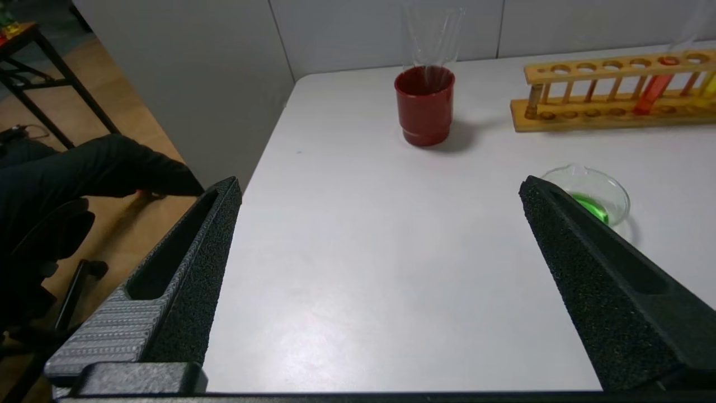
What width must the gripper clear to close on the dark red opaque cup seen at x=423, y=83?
0.07 meters

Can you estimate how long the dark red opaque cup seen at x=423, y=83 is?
0.11 meters

